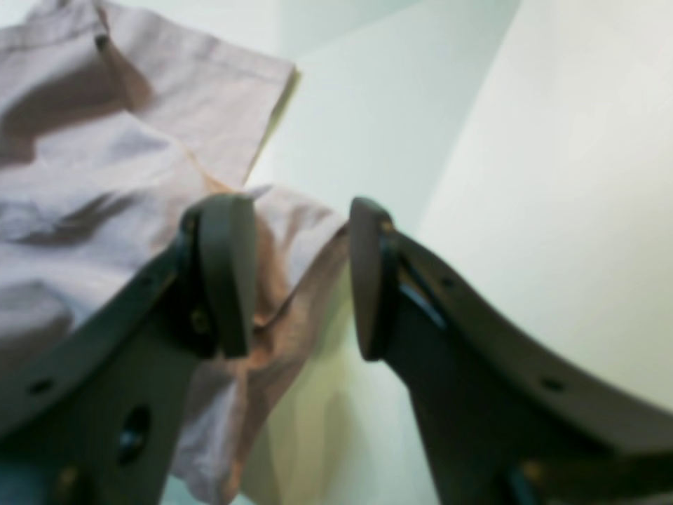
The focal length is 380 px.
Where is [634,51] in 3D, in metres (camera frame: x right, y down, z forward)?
(0.191, -0.130, 0.264)

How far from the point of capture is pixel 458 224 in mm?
230

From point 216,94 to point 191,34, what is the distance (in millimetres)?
43

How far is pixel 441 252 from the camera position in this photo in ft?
0.742

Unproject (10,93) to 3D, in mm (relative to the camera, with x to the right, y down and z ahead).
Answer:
(-169, -83, 183)

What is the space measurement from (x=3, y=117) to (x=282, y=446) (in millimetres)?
225

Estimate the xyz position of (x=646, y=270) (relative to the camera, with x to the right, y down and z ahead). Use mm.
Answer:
(180, 11, 241)

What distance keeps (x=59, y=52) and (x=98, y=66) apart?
0.125 feet

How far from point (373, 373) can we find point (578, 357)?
11.6 cm

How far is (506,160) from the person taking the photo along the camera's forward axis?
0.240 meters

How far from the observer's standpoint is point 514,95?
9.76 inches

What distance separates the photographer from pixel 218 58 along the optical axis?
0.226m

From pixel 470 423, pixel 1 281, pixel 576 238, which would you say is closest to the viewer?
pixel 470 423

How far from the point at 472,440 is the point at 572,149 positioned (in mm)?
235

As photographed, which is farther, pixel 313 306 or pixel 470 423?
pixel 313 306

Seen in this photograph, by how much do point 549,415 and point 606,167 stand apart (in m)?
0.249

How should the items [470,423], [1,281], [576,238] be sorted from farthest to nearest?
[576,238], [1,281], [470,423]

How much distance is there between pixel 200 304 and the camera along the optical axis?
0.089 m

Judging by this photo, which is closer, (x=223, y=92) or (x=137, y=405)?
(x=137, y=405)

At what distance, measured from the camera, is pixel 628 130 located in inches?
10.01

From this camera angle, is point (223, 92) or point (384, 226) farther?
point (223, 92)

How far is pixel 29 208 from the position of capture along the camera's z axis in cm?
17.6

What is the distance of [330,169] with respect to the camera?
22.5 cm
